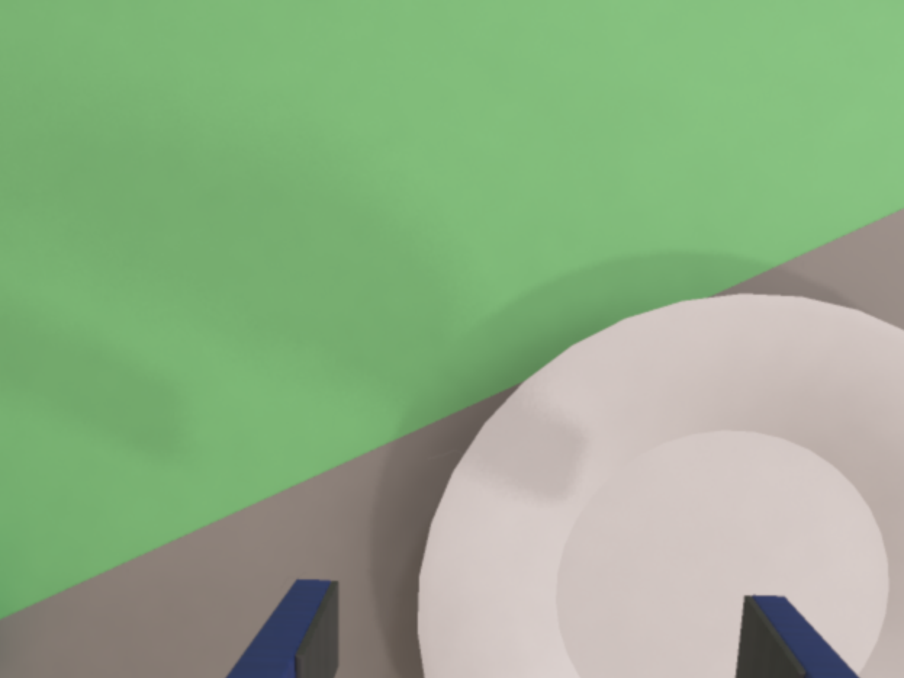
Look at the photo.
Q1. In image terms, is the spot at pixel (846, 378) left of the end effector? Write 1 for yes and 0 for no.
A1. 0

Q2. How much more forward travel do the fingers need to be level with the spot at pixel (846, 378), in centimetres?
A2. 4.1 cm or so.

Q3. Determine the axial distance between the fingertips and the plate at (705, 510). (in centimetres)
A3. 4.8 cm or so.

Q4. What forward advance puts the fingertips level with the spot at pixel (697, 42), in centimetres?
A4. Roughly 5.7 cm ahead of the tips.

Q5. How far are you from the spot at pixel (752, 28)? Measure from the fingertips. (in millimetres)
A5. roughly 134 mm

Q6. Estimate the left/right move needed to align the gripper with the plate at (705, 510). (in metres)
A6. My estimate is 0.041 m right.

